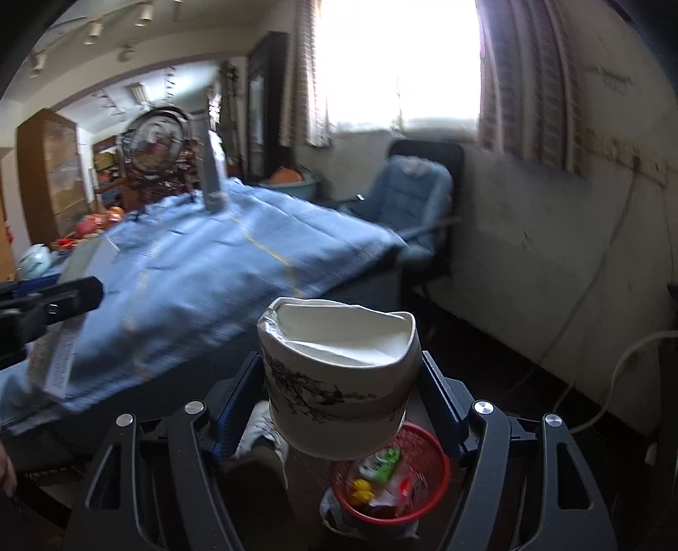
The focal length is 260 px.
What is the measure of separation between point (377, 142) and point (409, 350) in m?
1.34

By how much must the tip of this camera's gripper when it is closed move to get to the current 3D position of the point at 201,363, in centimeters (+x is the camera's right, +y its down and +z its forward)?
(-11.2, 2.2, 5.0)

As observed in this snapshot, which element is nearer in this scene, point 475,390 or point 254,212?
point 254,212

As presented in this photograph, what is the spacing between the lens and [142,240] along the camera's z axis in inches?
15.97

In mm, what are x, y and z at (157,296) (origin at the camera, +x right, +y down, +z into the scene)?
(-163, 7, 190)

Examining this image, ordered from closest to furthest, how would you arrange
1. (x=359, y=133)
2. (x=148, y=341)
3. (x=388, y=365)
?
(x=388, y=365) < (x=148, y=341) < (x=359, y=133)

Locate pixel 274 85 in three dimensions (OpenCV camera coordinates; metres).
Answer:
(-0.496, -1.510, 1.463)

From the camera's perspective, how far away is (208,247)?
31.6 cm

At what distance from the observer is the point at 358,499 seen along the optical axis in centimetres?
38.9

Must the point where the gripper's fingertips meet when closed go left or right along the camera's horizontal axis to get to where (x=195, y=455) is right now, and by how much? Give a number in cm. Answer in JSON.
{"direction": "left", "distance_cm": 3.7}

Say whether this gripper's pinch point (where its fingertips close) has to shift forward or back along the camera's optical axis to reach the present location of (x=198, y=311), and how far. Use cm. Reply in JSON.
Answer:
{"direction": "forward", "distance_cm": 5.2}

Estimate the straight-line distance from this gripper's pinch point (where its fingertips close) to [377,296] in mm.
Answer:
182

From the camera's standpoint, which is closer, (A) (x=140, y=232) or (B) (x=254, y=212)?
(B) (x=254, y=212)

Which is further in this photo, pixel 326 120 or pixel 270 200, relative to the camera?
pixel 326 120

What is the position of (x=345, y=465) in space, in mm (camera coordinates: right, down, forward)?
(9, 341, 422)

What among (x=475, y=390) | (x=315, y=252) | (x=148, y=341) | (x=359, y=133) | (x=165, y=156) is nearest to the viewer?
(x=148, y=341)

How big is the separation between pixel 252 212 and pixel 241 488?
463 mm

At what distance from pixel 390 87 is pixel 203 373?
1330mm

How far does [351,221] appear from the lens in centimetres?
33.6

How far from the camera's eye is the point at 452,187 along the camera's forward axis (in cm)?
83.5

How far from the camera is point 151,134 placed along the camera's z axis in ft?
1.83

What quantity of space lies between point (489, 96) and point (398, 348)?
35.34 inches

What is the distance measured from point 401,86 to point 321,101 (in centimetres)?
57.9

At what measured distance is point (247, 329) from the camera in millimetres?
195

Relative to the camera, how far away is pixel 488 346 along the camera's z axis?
3.349ft

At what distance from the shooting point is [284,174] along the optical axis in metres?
1.50
